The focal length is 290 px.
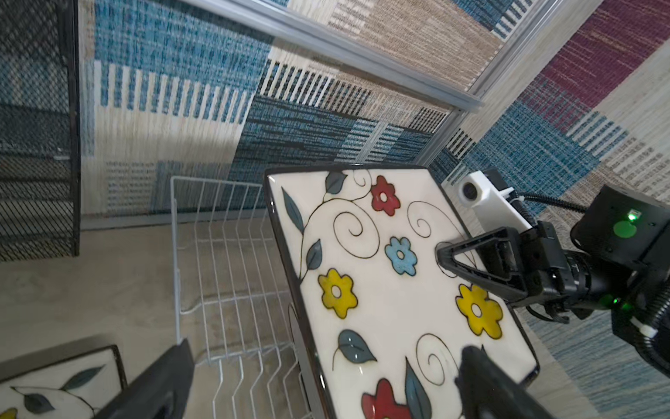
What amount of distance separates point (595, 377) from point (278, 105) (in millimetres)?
816

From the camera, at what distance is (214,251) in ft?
1.778

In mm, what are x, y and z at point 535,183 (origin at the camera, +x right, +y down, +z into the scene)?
(460, -57, 689)

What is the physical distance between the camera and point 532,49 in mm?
674

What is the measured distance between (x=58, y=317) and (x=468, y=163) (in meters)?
0.871

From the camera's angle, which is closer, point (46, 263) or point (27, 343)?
point (27, 343)

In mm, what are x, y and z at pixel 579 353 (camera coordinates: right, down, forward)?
(515, 281, 651)

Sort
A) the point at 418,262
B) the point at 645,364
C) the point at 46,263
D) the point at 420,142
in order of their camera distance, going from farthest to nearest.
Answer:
the point at 420,142 > the point at 645,364 > the point at 46,263 > the point at 418,262

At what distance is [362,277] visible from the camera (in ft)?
0.777

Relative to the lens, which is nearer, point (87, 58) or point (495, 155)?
point (87, 58)

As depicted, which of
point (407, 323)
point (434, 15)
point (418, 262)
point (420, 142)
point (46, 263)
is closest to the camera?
point (407, 323)

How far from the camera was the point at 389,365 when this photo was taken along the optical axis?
210mm

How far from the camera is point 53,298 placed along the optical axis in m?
0.378

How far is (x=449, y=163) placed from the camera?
2.767 ft

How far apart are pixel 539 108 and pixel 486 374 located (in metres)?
0.765

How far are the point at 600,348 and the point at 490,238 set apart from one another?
21.67 inches

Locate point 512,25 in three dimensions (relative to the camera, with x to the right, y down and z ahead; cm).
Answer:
(40.2, -39.0, 66.1)

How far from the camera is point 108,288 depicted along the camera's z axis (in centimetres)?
41.8

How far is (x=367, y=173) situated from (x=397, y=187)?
37 millimetres

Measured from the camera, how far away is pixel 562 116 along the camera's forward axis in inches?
25.28

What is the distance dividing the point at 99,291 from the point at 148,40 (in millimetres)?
330

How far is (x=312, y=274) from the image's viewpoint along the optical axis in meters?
0.215

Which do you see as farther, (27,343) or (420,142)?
(420,142)
